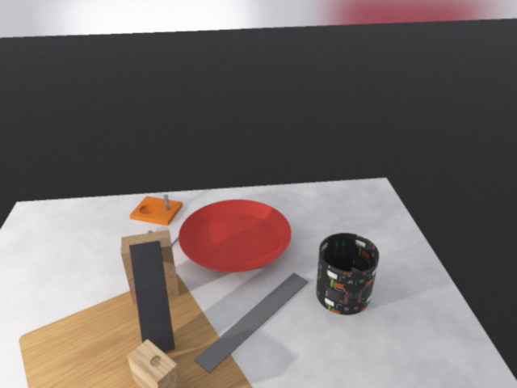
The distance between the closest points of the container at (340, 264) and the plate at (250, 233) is 8 centimeters.
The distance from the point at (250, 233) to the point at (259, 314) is 21 centimeters.
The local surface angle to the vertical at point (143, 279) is 41 degrees.
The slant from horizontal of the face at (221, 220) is 1 degree.
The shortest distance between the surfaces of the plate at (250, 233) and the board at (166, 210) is 5 centimeters.
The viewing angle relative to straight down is 56 degrees.
